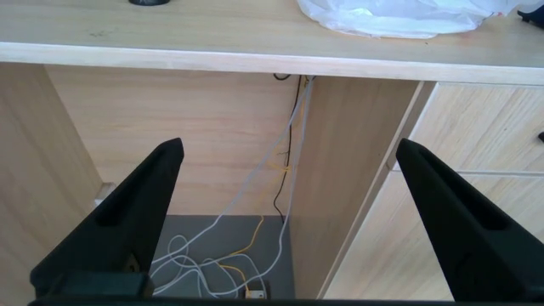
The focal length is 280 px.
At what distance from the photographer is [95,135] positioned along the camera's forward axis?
0.93 m

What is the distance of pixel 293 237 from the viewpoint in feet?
3.68

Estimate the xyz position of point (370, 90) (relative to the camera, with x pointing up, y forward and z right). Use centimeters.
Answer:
(10.1, 43.6, 14.7)

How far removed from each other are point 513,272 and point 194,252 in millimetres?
1198

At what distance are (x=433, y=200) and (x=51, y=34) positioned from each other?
328 mm

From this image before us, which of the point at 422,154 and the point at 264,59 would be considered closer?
the point at 422,154

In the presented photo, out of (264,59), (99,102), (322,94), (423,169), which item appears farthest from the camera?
(99,102)

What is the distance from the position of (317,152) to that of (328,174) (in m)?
0.12

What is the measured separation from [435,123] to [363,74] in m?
0.12

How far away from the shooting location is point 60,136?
838mm

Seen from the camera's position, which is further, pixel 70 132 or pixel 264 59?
pixel 70 132

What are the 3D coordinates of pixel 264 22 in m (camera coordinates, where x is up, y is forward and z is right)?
(0.151, 0.317, -0.012)

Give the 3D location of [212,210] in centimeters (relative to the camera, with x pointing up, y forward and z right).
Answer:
(-24.0, 124.2, -27.7)

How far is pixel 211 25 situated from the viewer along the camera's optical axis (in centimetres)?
30.3

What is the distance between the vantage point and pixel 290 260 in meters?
1.13

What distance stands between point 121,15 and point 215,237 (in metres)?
1.01

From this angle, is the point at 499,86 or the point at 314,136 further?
the point at 314,136

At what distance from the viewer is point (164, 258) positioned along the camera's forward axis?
44.27 inches

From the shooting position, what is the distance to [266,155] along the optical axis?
102.8 cm

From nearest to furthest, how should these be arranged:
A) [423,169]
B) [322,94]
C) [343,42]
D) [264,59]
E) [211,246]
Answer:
1. [423,169]
2. [264,59]
3. [343,42]
4. [322,94]
5. [211,246]

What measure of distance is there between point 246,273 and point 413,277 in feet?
2.16

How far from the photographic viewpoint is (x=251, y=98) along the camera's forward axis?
34.24 inches

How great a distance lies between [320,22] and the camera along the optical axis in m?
0.30
